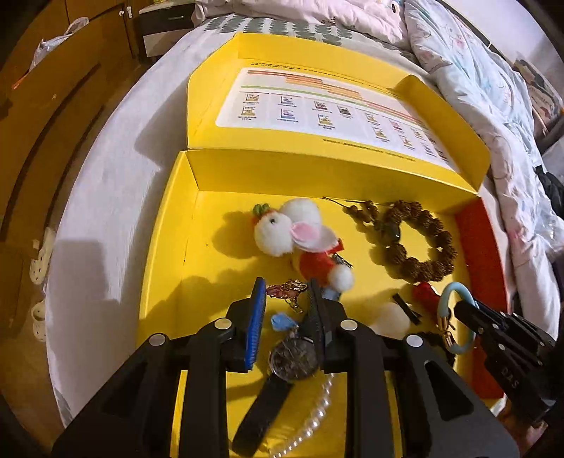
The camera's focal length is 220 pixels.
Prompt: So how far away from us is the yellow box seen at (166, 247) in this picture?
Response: 12.9 centimeters

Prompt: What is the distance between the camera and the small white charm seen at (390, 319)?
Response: 13.3 centimeters

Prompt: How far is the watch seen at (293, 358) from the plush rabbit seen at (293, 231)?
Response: 8.8 centimeters

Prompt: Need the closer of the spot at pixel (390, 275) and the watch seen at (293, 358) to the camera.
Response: The watch seen at (293, 358)

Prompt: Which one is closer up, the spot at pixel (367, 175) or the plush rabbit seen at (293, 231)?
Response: The plush rabbit seen at (293, 231)

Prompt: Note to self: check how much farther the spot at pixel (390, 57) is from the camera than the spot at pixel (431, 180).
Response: 21.6 centimeters

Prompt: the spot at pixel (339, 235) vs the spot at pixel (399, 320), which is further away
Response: The spot at pixel (339, 235)

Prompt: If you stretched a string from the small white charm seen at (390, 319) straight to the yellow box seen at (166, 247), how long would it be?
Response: 16.2 centimeters

